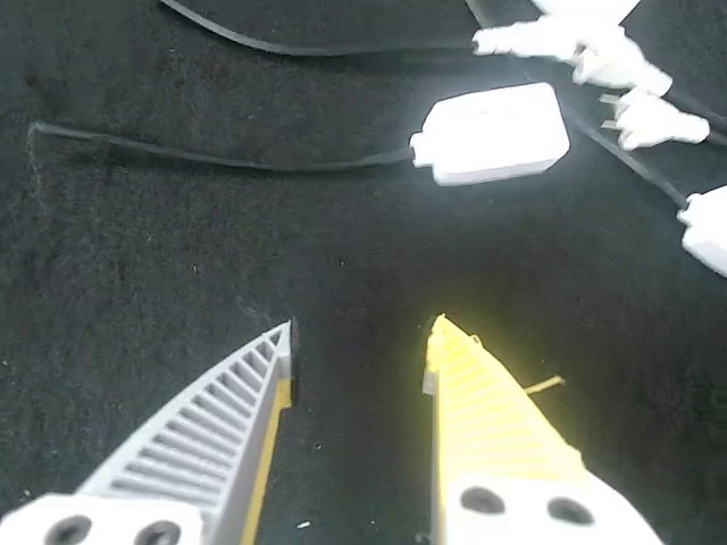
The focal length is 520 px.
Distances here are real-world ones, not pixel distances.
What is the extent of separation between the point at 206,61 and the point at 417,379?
0.139 metres

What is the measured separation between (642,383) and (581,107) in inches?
4.51

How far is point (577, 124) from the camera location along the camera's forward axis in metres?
0.216

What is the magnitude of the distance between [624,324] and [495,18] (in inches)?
5.33

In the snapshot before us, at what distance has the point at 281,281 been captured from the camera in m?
0.181

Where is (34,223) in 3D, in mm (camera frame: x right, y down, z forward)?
(-103, -13, 169)

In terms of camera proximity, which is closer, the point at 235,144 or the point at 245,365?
the point at 245,365

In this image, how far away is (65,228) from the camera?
0.170 meters

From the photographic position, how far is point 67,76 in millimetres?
179

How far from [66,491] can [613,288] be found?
20.6cm

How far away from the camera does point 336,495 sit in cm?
17.3

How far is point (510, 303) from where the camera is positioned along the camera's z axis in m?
0.197

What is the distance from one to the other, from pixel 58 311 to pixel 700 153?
0.262m

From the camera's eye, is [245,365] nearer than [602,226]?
Yes

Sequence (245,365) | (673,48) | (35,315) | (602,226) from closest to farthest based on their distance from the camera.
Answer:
(245,365)
(35,315)
(602,226)
(673,48)

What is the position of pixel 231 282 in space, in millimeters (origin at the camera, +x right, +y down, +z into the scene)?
(-41, 6, 178)

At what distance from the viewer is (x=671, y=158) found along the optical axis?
22.3 cm

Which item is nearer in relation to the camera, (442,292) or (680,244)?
(442,292)

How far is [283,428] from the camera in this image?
174 millimetres

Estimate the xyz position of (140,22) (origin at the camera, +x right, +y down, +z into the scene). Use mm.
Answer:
(-76, -88, 188)

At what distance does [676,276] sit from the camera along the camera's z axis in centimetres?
21.3

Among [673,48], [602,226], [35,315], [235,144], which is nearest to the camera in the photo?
[35,315]

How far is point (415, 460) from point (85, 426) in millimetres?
108
